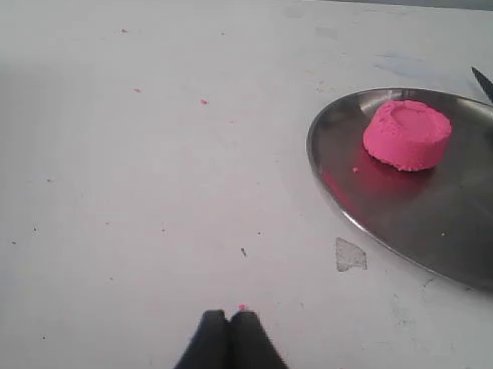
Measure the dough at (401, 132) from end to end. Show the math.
Actual span ≈ 6.3 cm
Endpoints: (372, 117), (443, 153)
Span in the image = √((443 − 372)² + (153 − 117)²) = 80 px
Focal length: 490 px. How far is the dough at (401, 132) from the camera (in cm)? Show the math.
Distance = focal length × actual span / span in the image = 490 × 6.3 / 80 = 38.6 cm
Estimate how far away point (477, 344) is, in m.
0.293
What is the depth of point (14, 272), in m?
0.288
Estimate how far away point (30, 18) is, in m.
0.547
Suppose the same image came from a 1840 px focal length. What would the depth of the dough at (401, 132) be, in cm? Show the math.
Distance = focal length × actual span / span in the image = 1840 × 6.3 / 80 = 144.9 cm
